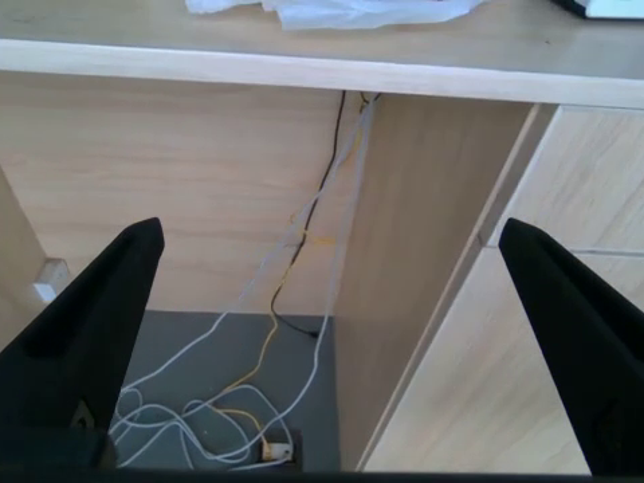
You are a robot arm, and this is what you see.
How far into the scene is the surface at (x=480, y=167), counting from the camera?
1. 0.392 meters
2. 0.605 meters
1.
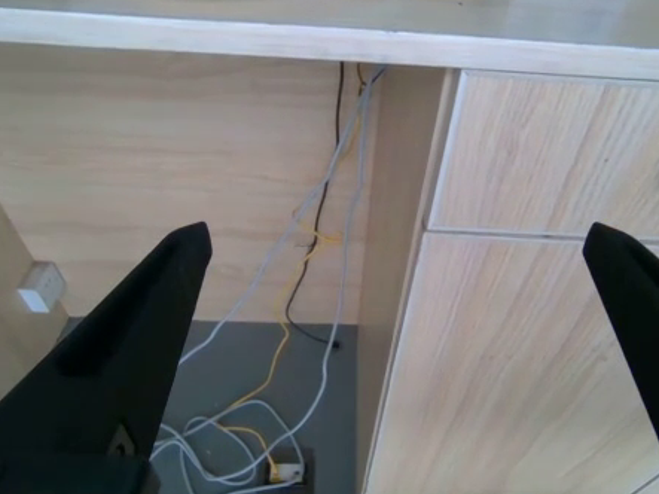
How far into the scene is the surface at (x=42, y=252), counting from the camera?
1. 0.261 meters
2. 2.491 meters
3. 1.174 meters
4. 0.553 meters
3.
